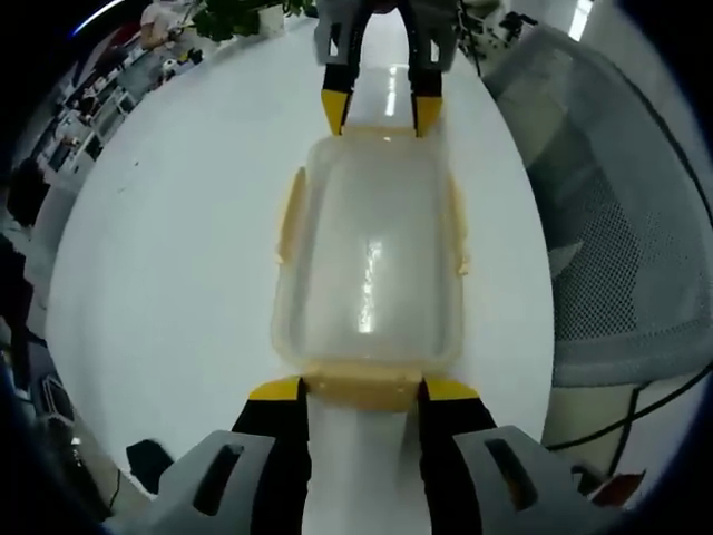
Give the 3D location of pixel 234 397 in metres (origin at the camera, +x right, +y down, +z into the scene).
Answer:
(-0.097, 0.097, 0.141)

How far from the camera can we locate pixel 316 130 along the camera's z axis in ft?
0.71

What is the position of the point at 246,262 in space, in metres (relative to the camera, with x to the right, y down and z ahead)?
(-0.093, -0.005, 0.174)

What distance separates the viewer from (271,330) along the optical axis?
156mm

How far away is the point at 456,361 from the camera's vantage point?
14.3 cm

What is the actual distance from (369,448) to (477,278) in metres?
0.14

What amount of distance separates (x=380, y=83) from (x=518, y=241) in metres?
0.26

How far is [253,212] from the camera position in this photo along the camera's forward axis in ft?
0.62

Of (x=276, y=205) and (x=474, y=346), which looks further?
(x=276, y=205)

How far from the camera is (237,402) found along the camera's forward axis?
0.459 ft

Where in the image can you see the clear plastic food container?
(368, 256)

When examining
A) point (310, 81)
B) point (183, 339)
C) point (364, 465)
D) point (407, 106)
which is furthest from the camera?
point (310, 81)

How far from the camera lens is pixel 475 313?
152 millimetres

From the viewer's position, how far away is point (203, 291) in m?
0.17

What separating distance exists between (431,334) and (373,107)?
0.24 m

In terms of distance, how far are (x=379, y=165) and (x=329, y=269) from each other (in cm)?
9.6

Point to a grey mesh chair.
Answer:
(624,245)

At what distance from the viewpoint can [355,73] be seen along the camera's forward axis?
0.441 feet

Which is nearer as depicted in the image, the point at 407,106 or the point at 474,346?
the point at 474,346
